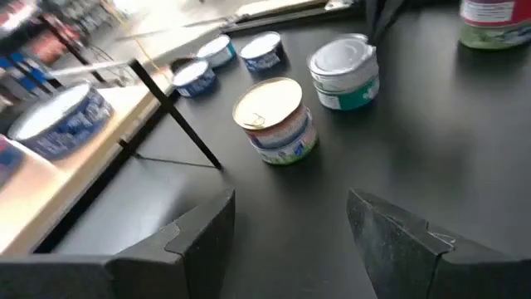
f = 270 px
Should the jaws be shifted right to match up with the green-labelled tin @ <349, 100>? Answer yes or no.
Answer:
Yes.
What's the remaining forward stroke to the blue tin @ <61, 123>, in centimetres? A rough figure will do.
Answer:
14 cm or so.
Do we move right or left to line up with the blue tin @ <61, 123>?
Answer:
left
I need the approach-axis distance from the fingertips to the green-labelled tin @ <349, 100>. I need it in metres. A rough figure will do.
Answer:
0.26 m from the fingertips.
